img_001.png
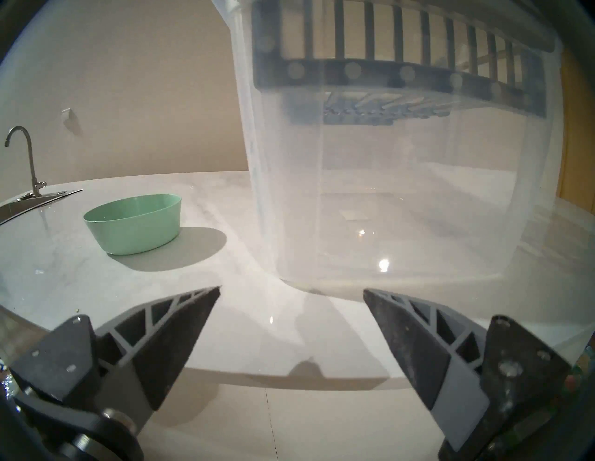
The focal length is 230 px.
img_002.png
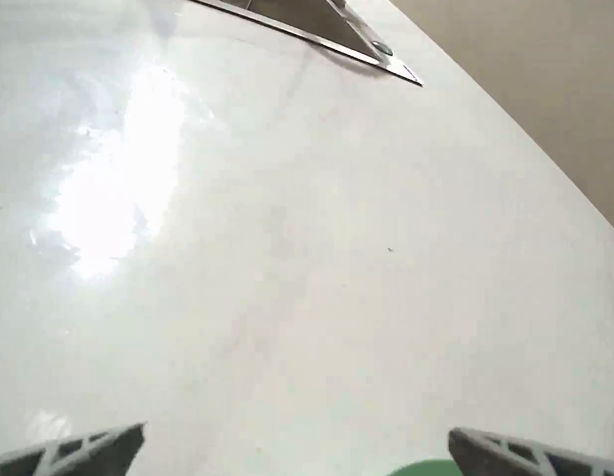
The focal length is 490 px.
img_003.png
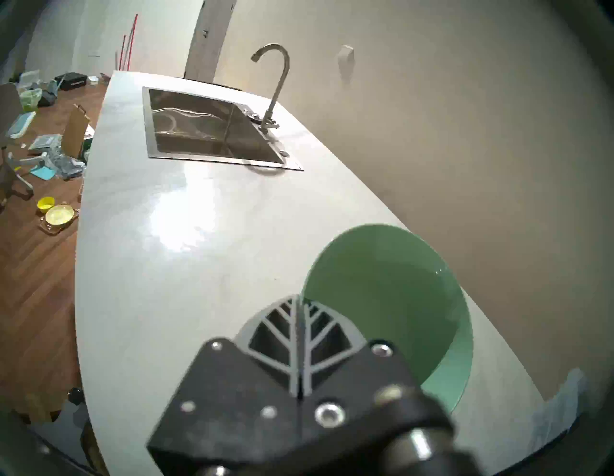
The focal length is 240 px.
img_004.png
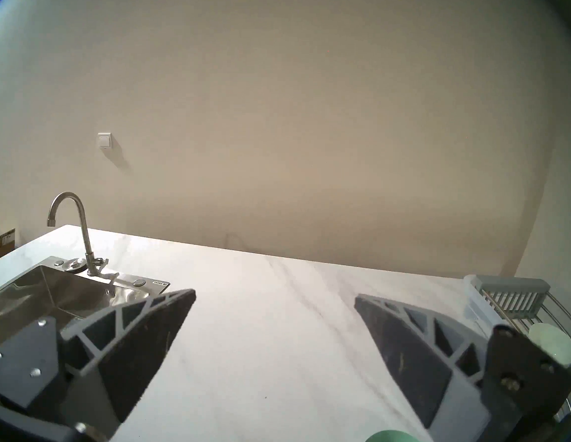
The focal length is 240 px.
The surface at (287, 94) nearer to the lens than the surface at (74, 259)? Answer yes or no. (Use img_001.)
yes
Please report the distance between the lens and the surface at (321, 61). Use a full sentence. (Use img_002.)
As far as I can tell, the surface at (321, 61) is 57.7 cm from the camera.
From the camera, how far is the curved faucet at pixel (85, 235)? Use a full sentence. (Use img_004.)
The curved faucet at pixel (85, 235) appears at a camera distance of 65.3 cm.
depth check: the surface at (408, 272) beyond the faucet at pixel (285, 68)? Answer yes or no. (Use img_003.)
no
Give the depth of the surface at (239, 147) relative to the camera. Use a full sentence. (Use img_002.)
The surface at (239, 147) lies at roughly 34.3 cm from the camera.
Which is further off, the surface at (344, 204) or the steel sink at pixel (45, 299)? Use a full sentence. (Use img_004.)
Of the pair the surface at (344, 204) and the steel sink at pixel (45, 299), the one farther out is the surface at (344, 204).
